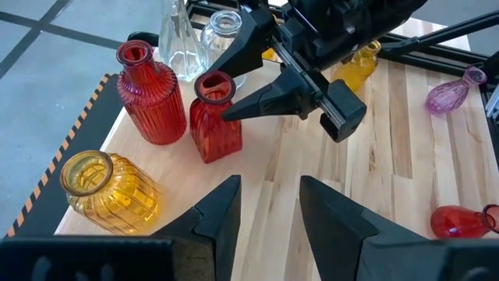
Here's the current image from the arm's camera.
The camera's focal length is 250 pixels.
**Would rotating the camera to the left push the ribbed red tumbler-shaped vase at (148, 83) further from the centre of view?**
no

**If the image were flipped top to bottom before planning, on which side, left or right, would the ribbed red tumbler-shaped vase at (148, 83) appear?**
left

